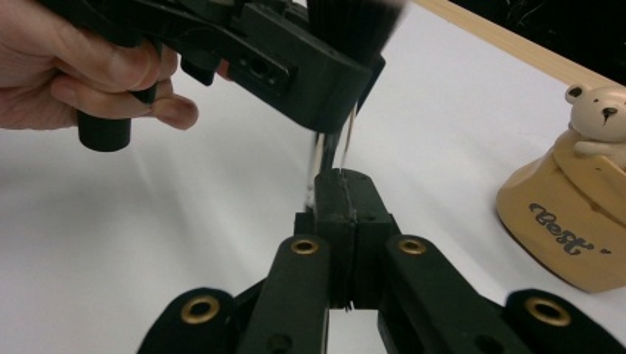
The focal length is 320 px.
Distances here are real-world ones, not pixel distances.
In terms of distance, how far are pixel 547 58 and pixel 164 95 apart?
1.518 feet

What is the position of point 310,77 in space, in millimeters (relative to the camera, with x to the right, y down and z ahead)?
(0, -27, 87)

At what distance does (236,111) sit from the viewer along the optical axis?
274 millimetres

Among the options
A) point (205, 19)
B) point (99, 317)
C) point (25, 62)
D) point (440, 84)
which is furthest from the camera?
point (440, 84)

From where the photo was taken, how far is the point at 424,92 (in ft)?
1.01

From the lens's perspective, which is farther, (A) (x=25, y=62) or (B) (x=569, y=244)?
(B) (x=569, y=244)

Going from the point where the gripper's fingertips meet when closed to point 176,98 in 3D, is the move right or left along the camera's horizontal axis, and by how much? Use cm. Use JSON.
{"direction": "left", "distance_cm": 7.1}

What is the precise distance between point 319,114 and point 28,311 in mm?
184

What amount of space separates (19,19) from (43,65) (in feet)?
0.08

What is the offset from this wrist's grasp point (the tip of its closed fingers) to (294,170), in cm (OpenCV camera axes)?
(-2.2, -1.1, 12.2)

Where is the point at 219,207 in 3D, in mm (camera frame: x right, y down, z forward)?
(-61, 20, 210)

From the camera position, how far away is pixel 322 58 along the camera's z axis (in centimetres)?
8.4

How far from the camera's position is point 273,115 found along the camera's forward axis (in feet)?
0.90

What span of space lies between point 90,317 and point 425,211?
0.664ft

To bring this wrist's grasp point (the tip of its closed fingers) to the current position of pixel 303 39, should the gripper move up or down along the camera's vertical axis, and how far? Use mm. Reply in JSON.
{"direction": "up", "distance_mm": 43}

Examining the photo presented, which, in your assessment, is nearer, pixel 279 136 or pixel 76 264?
pixel 76 264

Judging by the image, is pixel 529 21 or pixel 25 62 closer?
pixel 25 62

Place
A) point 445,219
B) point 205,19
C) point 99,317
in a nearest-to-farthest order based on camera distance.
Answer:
point 205,19
point 99,317
point 445,219

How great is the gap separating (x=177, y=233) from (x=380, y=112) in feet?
0.62

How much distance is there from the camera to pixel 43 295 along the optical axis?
168mm

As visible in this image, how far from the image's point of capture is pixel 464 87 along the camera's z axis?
12.42 inches

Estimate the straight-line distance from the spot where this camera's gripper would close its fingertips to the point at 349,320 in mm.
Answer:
89

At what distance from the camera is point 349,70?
0.09 metres

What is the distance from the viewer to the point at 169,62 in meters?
0.13

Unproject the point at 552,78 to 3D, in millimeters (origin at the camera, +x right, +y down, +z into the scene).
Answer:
(253, -103, 335)

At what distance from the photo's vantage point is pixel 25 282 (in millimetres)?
172

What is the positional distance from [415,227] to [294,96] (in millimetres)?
147
